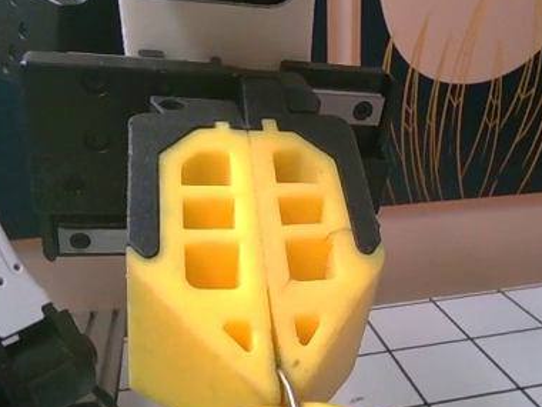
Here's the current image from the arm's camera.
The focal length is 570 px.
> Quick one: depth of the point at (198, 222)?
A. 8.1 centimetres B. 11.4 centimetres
B
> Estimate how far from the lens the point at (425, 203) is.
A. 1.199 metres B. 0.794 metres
B
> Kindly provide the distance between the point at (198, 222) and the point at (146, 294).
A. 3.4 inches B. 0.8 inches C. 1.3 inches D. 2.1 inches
B
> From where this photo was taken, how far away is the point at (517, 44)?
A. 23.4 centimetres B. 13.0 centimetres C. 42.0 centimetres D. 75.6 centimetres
D
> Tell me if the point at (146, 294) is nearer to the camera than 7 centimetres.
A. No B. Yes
A
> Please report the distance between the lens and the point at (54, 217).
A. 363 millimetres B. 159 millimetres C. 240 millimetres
B
